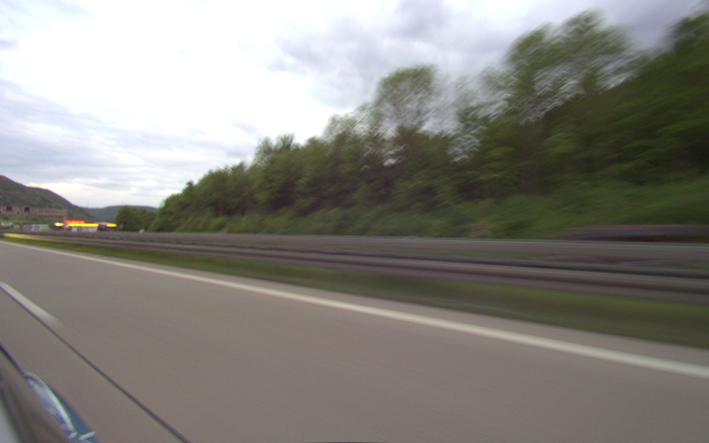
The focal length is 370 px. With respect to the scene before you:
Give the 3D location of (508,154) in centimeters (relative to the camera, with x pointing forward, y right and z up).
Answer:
(3875, 1679, 675)

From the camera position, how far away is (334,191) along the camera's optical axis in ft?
170

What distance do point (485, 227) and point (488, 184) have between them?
12.1m

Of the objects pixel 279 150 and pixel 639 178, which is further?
pixel 279 150

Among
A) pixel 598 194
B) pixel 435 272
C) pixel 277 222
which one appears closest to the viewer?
pixel 435 272

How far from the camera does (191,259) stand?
577 inches

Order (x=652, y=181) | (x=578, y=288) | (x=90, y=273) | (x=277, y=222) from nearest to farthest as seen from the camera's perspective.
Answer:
(x=578, y=288) < (x=90, y=273) < (x=652, y=181) < (x=277, y=222)

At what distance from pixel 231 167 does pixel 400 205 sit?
4749cm

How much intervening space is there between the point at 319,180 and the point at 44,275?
43337 mm

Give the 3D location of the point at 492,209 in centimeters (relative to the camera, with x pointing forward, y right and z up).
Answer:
(3523, 1367, 97)

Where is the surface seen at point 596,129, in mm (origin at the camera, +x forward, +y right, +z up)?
(31871, 21427, 7675)

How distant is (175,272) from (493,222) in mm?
27664

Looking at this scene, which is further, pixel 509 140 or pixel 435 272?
pixel 509 140

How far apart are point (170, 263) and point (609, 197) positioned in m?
28.6

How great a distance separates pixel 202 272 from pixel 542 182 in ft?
128

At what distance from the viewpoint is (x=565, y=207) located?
32791mm

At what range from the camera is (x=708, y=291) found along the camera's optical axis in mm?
4611

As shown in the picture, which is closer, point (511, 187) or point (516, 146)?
point (516, 146)

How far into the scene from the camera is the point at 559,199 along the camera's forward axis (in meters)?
35.8

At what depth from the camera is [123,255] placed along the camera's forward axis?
1820 cm

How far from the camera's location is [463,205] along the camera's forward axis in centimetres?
3595

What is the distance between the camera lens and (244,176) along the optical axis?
73008 mm

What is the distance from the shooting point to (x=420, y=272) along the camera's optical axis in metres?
7.21
